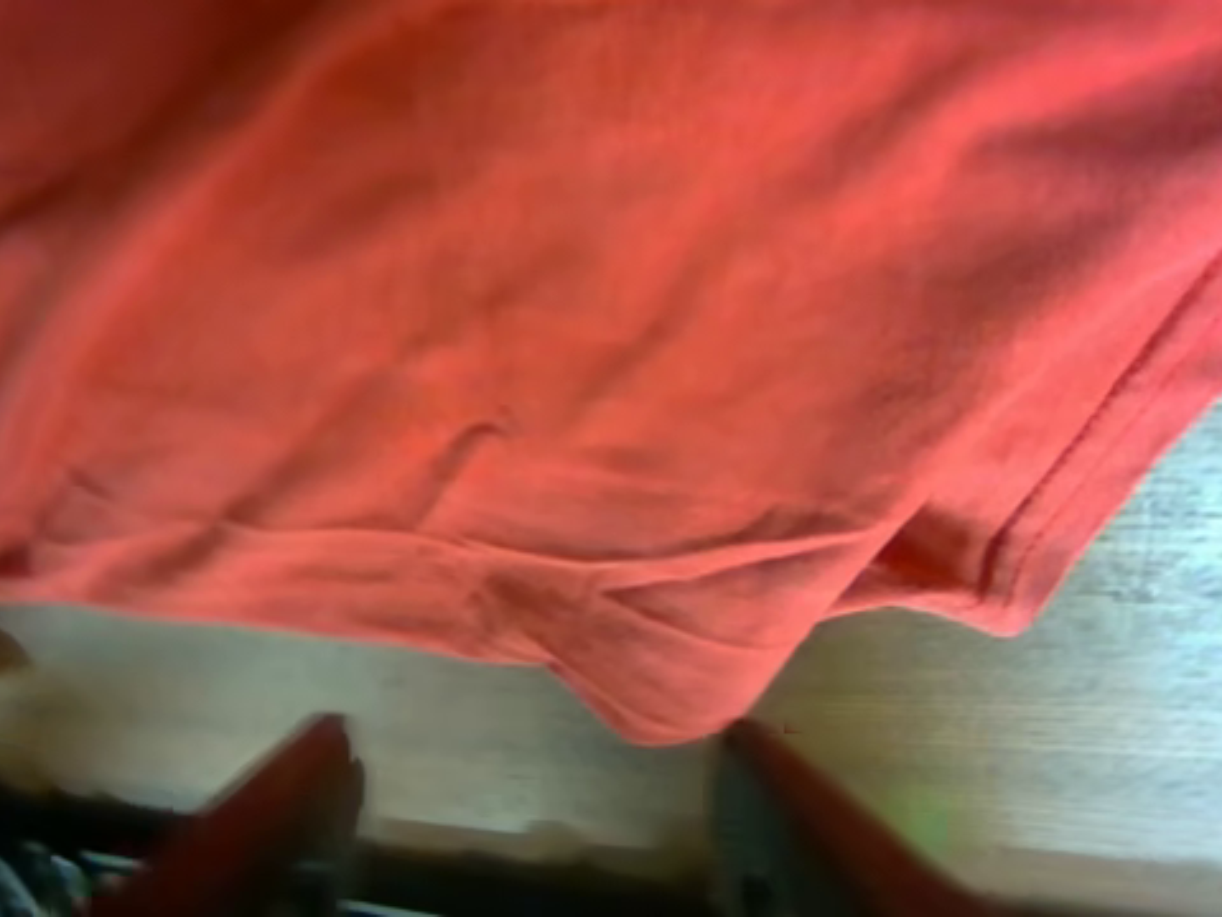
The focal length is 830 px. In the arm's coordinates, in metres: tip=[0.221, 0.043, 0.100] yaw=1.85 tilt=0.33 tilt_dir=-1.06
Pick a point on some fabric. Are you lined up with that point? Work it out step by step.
Fabric: pixel (586, 340)
Where the gripper would land: (682, 407)
Gap right in the image ~ -0.023 m
Gap up in the image ~ 0.011 m
Image right, in the arm's axes = (cos(yaw), sin(yaw)) = (cos(1.85), sin(1.85)) = (-0.276, 0.961)
Image up, in the arm's axes = (-sin(yaw), cos(yaw)) = (-0.961, -0.276)
Move = gap right * image right + gap up * image up = -0.023 * (-0.276, 0.961) + 0.011 * (-0.961, -0.276) = (-0.004, -0.025) m
New position = tip + move = (0.221, 0.043) + (-0.004, -0.025) = (0.217, 0.018) m
Length of the move = sqrt((-0.004)**2 + (-0.025)**2) = 0.025 m
Lined up (within 0.02 m)? 0.025 >= 0.02, so no
